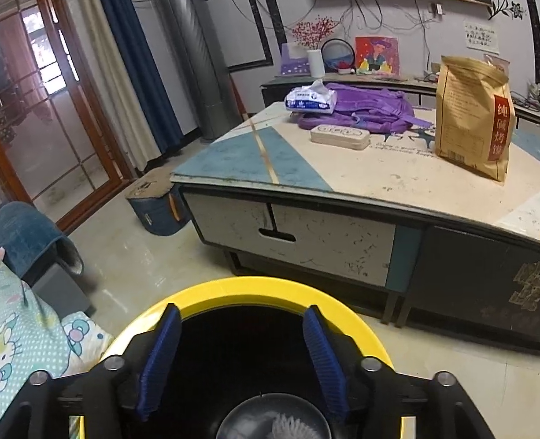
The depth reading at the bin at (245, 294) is 25.2 cm.
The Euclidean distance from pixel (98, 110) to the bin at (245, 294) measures 212.4 cm.
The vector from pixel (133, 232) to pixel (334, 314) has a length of 142.2 cm.
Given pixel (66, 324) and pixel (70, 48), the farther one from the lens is pixel (70, 48).
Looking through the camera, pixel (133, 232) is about 137.9 cm away.
